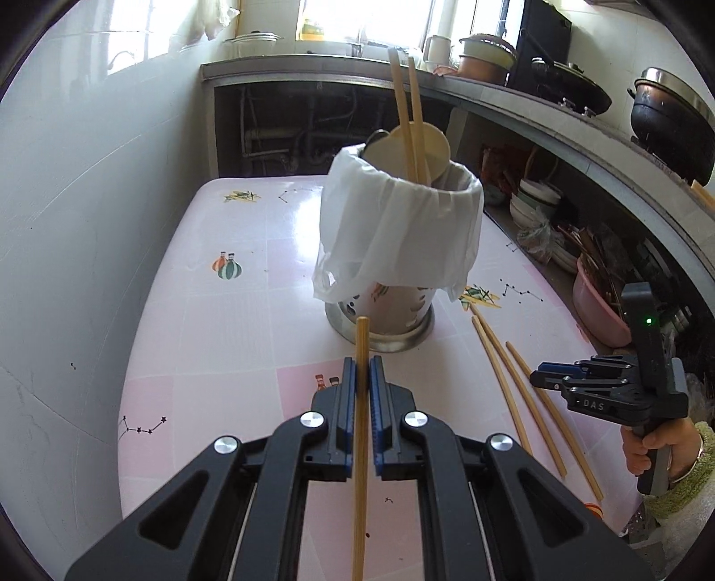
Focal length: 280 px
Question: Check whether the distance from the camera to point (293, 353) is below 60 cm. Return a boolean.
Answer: True

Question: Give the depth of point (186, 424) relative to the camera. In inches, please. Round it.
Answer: It's roughly 7 in from the lens.

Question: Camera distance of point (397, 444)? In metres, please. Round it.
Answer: Roughly 0.07 m.

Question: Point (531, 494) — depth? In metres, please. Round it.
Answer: Somewhere near 0.05 m.

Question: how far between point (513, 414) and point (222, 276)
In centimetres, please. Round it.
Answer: Just about 36 cm.

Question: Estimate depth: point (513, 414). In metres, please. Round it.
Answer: 0.22 m.

